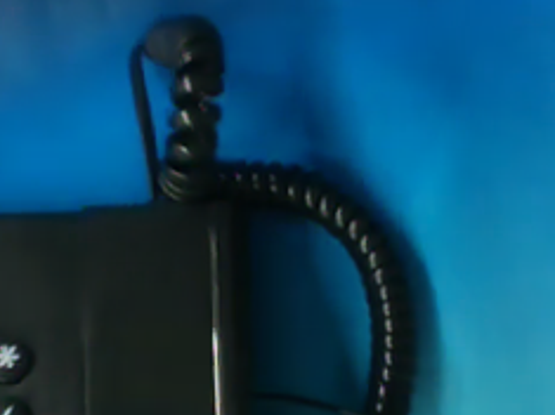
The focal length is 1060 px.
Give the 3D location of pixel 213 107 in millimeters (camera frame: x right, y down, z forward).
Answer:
(-21, -33, 347)

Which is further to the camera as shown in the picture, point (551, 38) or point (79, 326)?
point (551, 38)

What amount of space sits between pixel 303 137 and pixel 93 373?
10.8 cm

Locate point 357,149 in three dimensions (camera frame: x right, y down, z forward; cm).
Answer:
(2.7, -2.0, 36.7)

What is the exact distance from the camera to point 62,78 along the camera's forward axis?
0.363 meters

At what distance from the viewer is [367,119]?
368mm

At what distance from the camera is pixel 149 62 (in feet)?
1.187

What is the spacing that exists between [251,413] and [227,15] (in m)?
0.136

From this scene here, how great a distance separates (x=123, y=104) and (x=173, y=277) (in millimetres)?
68

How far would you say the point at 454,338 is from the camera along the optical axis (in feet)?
1.193

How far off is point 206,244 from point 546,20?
0.460 feet

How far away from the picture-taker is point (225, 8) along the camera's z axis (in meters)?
0.368

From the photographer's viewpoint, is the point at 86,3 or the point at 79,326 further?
the point at 86,3

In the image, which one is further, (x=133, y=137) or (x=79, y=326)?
(x=133, y=137)

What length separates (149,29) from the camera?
0.362 m

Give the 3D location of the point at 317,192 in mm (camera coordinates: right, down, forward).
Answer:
(13, -5, 352)

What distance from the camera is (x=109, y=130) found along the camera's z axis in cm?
36.2

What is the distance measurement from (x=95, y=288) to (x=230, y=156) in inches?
2.68

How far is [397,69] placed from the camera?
37.0 cm

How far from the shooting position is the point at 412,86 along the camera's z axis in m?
0.370

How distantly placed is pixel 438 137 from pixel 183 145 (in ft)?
0.291
